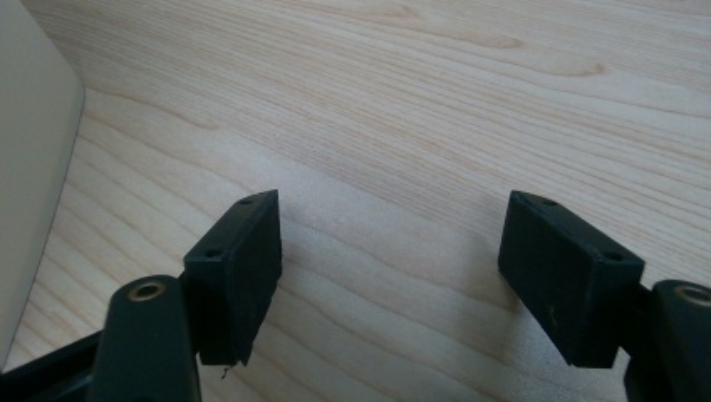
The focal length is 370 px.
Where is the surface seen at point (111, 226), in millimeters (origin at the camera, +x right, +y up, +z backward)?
(-77, -8, -115)

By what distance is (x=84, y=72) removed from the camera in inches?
5.91

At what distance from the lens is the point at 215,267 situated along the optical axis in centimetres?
6.3

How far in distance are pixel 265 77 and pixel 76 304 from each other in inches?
3.94

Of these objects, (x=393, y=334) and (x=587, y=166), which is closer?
(x=393, y=334)

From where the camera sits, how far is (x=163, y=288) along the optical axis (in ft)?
0.206

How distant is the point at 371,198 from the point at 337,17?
9.5 centimetres

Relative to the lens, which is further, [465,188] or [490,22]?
[490,22]

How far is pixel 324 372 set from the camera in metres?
0.094

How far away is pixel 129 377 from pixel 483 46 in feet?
0.530

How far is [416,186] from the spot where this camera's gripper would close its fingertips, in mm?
18

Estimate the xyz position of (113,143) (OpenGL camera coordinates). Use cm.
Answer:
(-8.8, 2.1, -13.2)

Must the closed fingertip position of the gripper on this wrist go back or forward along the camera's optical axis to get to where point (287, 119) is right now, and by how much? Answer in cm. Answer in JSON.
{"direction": "forward", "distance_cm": 2.3}

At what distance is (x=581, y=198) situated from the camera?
0.117m

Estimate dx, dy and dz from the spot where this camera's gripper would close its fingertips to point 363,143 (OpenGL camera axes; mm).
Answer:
(-6, 27, -17)

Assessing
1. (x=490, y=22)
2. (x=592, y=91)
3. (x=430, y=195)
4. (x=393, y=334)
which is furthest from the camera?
(x=490, y=22)

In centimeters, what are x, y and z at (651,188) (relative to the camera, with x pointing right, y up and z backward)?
(9.7, 0.4, -11.9)

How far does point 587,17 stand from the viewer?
161 millimetres

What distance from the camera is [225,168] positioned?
4.93 inches

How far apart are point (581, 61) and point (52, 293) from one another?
20.4 cm

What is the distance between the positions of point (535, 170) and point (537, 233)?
0.054m

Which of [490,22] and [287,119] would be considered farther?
[490,22]

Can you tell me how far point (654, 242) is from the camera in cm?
11.0

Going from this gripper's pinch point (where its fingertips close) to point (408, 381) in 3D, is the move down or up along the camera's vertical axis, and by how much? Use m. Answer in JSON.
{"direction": "down", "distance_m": 0.039}

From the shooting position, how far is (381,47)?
0.505ft

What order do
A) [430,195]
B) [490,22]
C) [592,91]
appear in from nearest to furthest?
[430,195]
[592,91]
[490,22]
